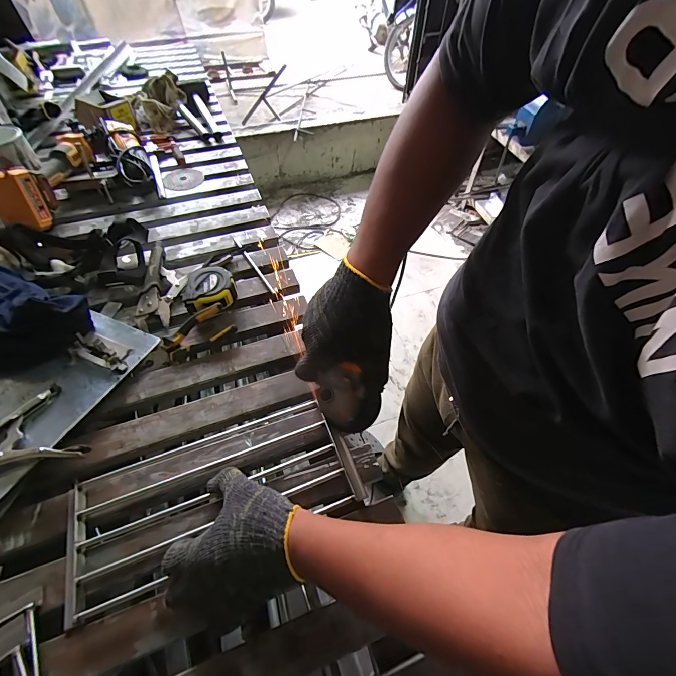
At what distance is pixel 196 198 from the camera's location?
0.832 meters

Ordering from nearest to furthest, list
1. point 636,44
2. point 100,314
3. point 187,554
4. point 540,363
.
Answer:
1. point 636,44
2. point 540,363
3. point 187,554
4. point 100,314

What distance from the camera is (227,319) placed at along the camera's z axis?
61.8cm

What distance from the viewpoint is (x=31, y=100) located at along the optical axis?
3.619ft

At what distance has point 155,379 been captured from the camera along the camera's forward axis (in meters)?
0.546

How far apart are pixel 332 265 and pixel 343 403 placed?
157.7 centimetres

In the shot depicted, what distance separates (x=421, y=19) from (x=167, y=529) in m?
2.486

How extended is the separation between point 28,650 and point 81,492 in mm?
151

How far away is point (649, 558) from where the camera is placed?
0.183 m

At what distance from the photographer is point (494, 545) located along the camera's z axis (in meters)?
0.259

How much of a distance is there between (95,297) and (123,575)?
0.466m

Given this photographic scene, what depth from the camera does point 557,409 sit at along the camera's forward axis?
0.908 feet

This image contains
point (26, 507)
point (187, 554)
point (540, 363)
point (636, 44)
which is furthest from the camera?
point (26, 507)

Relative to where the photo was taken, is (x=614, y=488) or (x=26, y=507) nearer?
(x=614, y=488)

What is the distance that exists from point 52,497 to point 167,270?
404 millimetres

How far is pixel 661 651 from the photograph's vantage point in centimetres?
15.5

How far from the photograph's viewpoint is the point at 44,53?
4.002 ft

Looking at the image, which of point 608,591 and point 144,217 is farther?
point 144,217

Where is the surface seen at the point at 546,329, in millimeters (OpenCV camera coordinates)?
(162, -6, 269)

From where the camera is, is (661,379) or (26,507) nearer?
(661,379)

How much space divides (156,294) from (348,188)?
1993 mm

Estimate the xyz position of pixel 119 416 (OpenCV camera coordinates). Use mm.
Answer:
(-331, 118, 525)

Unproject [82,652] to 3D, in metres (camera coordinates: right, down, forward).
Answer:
(-0.262, 0.323, 0.356)
